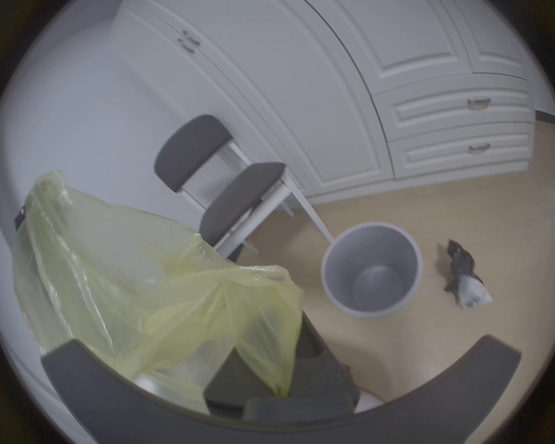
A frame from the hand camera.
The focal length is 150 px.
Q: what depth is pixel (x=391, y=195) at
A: 599 millimeters
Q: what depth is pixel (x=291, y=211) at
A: 951 millimeters
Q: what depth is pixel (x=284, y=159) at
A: 705 millimeters
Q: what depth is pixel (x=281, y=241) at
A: 894 millimeters
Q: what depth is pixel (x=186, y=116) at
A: 626 millimeters
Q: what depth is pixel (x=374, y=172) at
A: 572 millimeters
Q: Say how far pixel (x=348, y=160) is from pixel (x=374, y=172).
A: 130 millimeters
